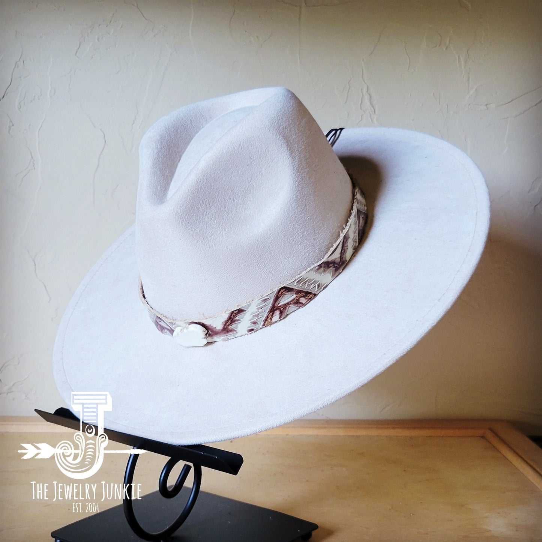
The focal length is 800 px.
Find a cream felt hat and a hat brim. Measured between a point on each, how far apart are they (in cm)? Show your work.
Cream felt hat: pixel (267, 266), depth: about 59.8 cm
Hat brim: pixel (316, 332), depth: about 60.4 cm
Gap across the image: about 6.2 cm
Depth gap = 60.4 - 59.8 = 0.6 cm
Total distance = sqrt(gap across the image^2 + depth gap^2) = sqrt(6.2^2 + 0.6^2) = 6.2 cm
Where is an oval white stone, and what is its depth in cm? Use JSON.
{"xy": [191, 335], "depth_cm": 61.8}
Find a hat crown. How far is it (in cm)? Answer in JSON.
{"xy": [234, 201], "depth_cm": 59.5}
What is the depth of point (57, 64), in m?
0.911
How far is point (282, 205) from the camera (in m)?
0.593
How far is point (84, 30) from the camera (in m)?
0.906
